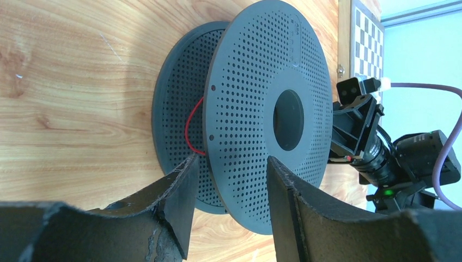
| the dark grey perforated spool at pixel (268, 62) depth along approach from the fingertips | 7.2 centimetres |
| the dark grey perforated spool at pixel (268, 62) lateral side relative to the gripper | right |
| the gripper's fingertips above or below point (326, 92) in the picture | below |
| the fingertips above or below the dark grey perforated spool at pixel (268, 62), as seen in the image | below |
